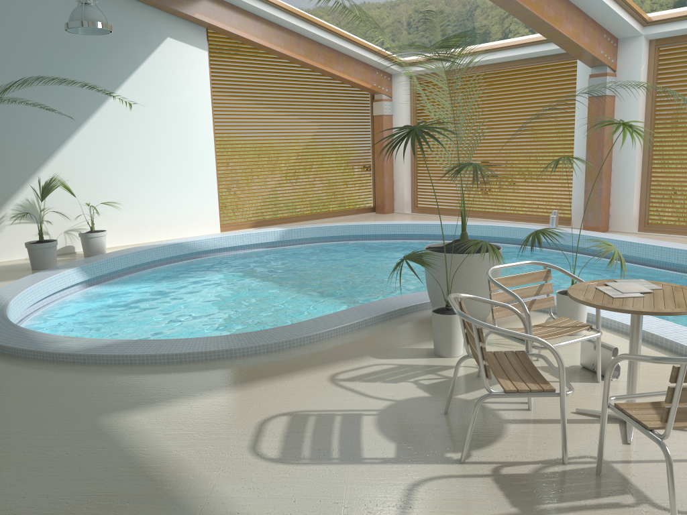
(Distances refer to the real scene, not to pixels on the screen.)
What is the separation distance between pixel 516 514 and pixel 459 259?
258 centimetres

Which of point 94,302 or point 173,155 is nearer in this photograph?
point 94,302

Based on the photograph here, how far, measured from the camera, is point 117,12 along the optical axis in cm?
946

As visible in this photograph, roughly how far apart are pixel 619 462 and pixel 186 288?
6166mm

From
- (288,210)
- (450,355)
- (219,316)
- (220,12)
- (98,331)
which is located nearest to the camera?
(450,355)

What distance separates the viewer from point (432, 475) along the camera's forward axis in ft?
9.17

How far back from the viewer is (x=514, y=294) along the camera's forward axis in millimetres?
3537

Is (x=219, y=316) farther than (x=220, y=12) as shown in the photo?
No

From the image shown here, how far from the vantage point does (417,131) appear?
386cm

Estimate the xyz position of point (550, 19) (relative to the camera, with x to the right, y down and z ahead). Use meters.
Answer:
(2.81, -3.23, 8.07)

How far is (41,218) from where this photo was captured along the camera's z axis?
910cm

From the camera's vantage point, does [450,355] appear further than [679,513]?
Yes

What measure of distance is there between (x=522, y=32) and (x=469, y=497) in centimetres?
1652

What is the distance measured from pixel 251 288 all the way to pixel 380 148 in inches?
254

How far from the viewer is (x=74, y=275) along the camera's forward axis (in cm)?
780

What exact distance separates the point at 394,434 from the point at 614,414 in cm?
123

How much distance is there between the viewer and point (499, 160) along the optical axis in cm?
1188

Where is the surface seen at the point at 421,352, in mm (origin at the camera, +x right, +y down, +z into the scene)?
(584, 710, 4449)

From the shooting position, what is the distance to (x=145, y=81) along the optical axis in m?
9.88

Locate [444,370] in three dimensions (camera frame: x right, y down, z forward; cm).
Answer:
(69, 78, 408)

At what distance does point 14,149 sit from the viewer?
8744mm

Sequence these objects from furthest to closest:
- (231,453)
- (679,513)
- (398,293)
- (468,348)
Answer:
(398,293), (468,348), (231,453), (679,513)

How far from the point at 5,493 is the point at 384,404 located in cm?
200
